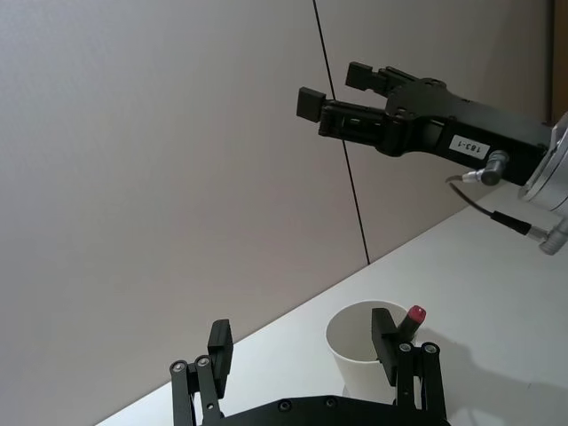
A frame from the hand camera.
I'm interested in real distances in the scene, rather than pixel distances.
Distance from point (x=355, y=171) to point (x=27, y=219)?
46.2 cm
Distance from point (x=115, y=189) to point (x=499, y=371)?
49.5 cm
Distance from point (x=153, y=199) to point (x=297, y=86)?
26.0 cm
Of point (x=115, y=189) and point (x=355, y=171), which has the smaller depth?
point (x=115, y=189)
Estimate the camera's range to point (x=524, y=35).
73.8 cm
What's the distance from my viewpoint to point (x=153, y=199)?
44.8 cm
Along the viewing direction, how far away is point (x=499, y=371)?
39.0 cm
Am I right that point (x=27, y=219) is closer to the camera than point (x=297, y=86), or not?
yes
